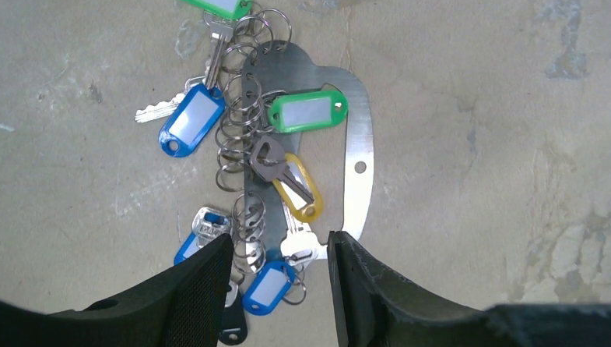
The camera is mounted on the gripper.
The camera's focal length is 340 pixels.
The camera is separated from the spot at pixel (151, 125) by 198 millimetres.
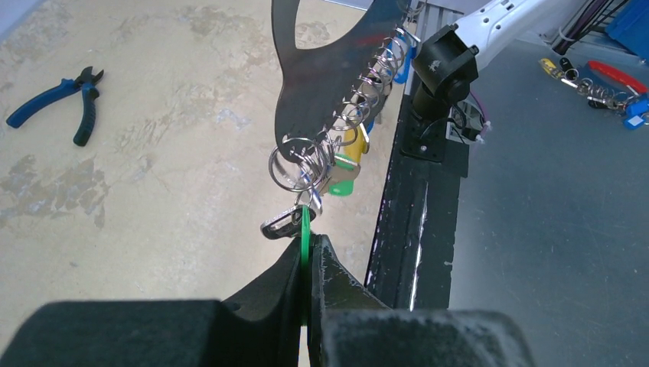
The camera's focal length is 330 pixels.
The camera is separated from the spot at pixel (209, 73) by 582 millimetres.
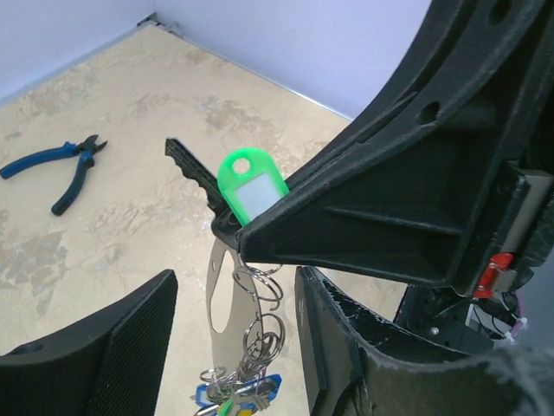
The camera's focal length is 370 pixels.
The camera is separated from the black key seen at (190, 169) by 133 millimetres.
